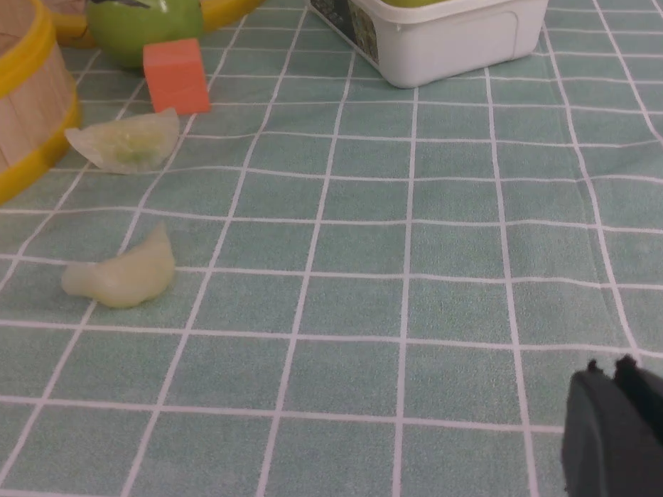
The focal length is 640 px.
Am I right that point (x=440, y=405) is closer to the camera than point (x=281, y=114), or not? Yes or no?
yes
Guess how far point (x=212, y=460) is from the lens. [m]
From the viewpoint of this photo, point (x=212, y=460) is 0.257 meters away.
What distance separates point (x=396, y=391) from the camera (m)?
The estimated depth of point (x=396, y=391) from the camera is 0.275 meters.
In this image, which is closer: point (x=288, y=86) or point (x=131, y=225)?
When point (x=288, y=86) and point (x=131, y=225) are compared by distance to the camera, the closer is point (x=131, y=225).
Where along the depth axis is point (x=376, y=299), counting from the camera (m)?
The depth at point (x=376, y=299) is 0.317 meters.
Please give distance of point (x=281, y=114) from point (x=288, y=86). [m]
A straight line from point (x=281, y=114) to point (x=288, y=86) would be 0.040 meters long.
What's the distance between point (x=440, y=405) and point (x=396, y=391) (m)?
Point (x=396, y=391) lies at a distance from point (x=440, y=405) of about 0.020 meters.
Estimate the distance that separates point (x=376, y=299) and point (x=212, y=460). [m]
As the crow flies, point (x=376, y=299) to point (x=212, y=460) is 0.109 meters.
